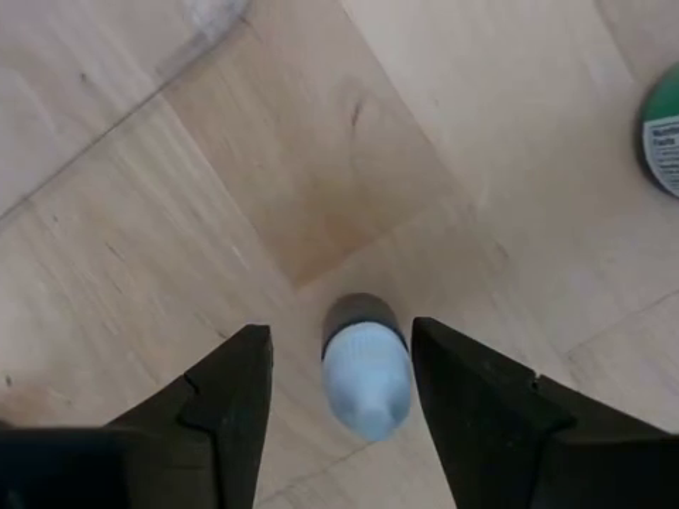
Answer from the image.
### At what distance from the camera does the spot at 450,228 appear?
approx. 11.5 cm

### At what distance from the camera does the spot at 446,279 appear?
approx. 11.7 cm

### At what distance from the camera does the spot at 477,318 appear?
approx. 11.8 cm

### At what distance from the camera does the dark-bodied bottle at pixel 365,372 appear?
approx. 8.0 cm

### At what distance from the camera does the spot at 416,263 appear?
approx. 11.6 cm

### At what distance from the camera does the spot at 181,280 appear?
approx. 11.6 cm

